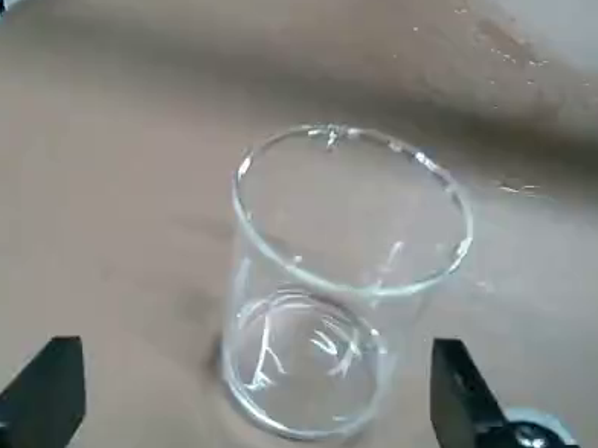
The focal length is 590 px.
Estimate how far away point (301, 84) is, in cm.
51.6
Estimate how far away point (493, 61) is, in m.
0.61
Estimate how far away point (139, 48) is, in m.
0.52
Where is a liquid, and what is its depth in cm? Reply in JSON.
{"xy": [301, 358], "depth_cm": 28.3}
